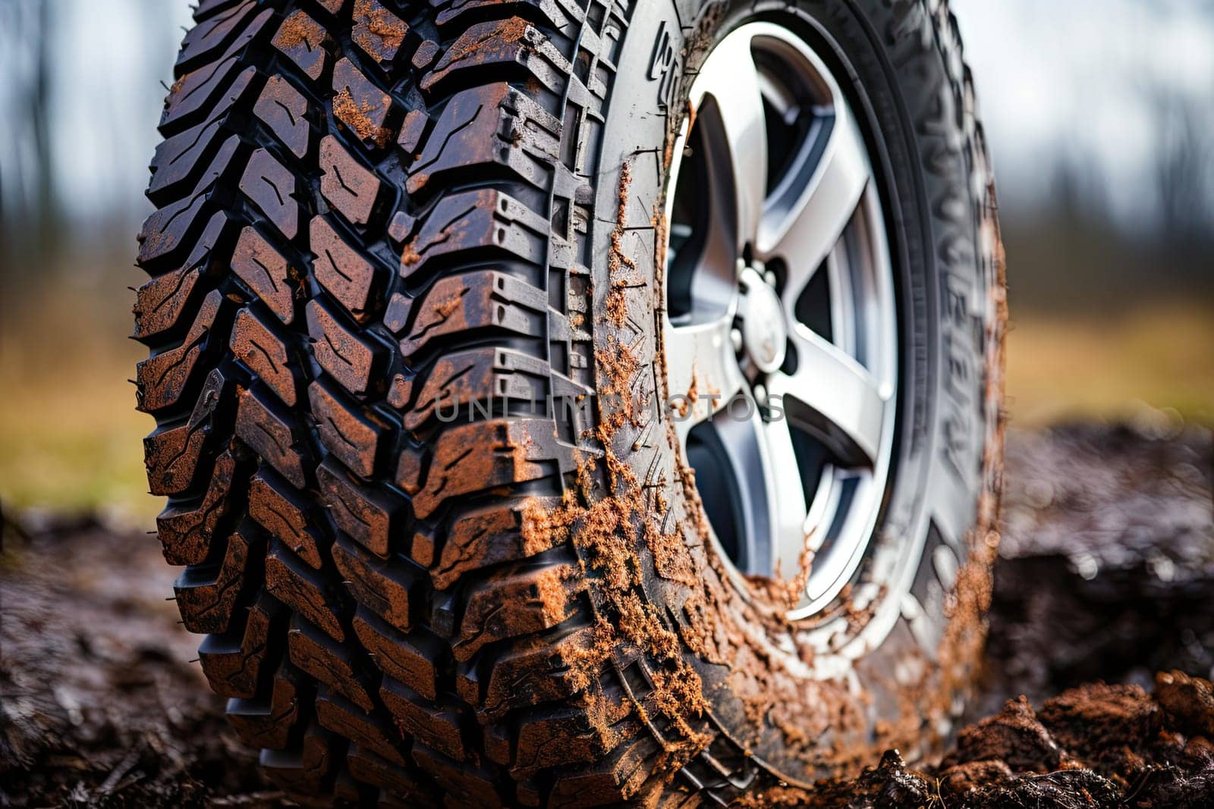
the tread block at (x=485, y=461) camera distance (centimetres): 35.1
